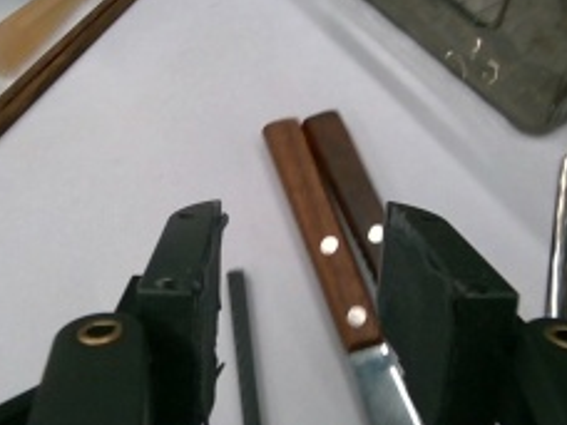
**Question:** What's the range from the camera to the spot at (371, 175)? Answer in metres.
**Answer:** Roughly 0.217 m from the viewpoint.

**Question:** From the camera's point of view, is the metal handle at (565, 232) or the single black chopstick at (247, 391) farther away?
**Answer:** The farther one is the metal handle.

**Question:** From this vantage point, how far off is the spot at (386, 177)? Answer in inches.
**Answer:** It's roughly 8.5 in from the lens.

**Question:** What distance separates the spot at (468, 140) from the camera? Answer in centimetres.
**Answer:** About 22.3 cm.

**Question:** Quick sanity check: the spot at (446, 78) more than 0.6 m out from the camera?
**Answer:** Nope

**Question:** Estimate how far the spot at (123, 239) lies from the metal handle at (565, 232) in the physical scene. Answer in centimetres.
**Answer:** Estimated: 16.3 cm.

